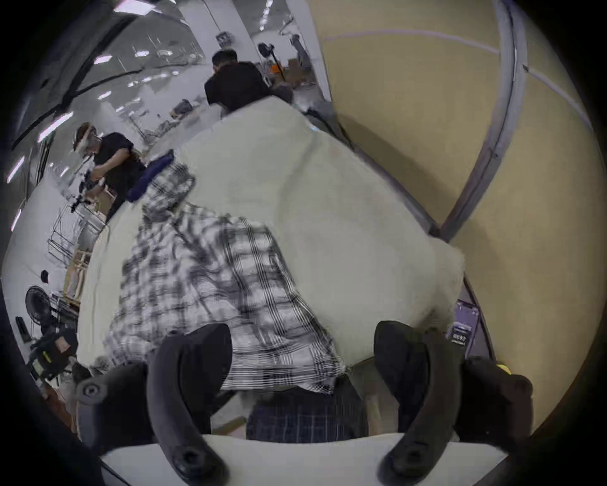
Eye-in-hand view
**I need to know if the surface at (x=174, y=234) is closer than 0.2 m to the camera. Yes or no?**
No.

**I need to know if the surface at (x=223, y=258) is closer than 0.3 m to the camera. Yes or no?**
Yes.

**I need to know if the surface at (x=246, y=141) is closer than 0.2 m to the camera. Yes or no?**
No.

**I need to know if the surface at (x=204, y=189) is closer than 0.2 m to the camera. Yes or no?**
No.

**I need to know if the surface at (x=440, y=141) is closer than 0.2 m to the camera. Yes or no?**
No.

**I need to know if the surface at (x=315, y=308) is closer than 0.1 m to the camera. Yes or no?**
No.

